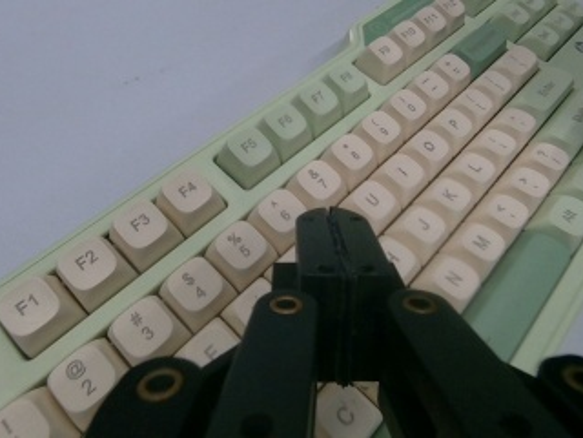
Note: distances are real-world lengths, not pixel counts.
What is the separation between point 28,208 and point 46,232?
17 mm

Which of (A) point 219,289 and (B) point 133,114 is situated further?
(B) point 133,114

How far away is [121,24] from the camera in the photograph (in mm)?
246

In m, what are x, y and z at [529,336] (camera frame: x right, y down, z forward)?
(0.077, 0.038, 0.128)

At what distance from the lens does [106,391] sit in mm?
104

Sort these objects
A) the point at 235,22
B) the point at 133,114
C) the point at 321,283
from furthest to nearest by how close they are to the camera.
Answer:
the point at 235,22 > the point at 133,114 > the point at 321,283

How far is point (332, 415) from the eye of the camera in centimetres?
10.7

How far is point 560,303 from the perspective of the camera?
0.444ft

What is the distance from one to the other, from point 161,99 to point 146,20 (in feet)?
0.246

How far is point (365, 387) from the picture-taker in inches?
4.00

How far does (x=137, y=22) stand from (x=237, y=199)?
0.570ft

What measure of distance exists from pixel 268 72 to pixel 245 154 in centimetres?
10.3

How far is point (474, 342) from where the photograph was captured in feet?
0.201

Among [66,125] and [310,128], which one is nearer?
[310,128]

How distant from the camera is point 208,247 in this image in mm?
134

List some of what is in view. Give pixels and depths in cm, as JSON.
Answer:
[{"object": "keyboard", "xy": [447, 156], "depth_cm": 16.2}]

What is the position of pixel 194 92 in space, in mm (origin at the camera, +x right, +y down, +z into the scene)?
(-53, -69, 216)

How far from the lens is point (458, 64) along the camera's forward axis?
0.186 metres
